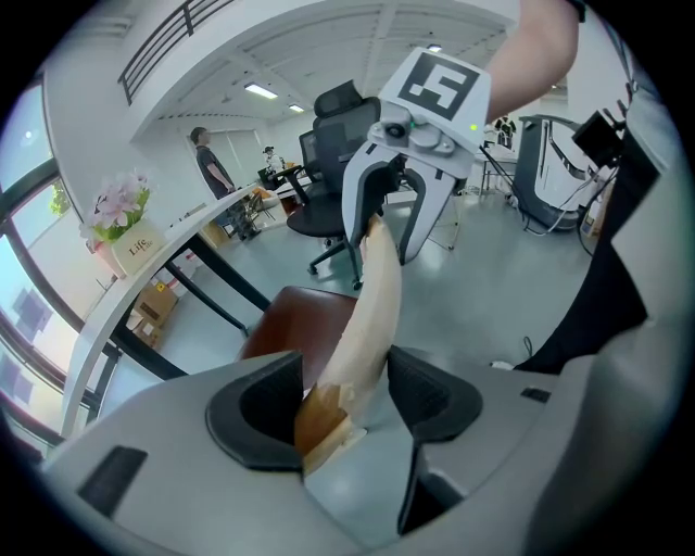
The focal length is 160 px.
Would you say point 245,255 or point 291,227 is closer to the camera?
point 291,227

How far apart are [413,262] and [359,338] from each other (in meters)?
1.131

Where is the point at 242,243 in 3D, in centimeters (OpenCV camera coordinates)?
(-148.4, -43.8, 216.3)

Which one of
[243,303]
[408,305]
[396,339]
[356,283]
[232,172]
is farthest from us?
[232,172]

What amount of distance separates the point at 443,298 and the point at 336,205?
0.851m

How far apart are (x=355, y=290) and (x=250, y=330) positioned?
0.797m

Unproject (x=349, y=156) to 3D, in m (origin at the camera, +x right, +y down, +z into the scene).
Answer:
(0.022, -0.448, 0.548)

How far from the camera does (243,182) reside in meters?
4.073

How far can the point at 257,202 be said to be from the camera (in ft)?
10.449

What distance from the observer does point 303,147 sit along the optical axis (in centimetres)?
141.5

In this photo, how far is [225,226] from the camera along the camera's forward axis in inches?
114.79

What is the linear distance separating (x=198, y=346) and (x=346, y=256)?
4.767ft

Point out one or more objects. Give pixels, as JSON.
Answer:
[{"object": "table", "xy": [142, 272]}, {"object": "rail", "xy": [189, 21]}, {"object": "brown seat", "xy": [292, 320]}]

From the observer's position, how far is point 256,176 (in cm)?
448.4

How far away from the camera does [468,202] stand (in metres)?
1.551

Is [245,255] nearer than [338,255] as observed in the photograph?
No

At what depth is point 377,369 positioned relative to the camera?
3.26 inches

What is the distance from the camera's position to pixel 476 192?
1699 mm
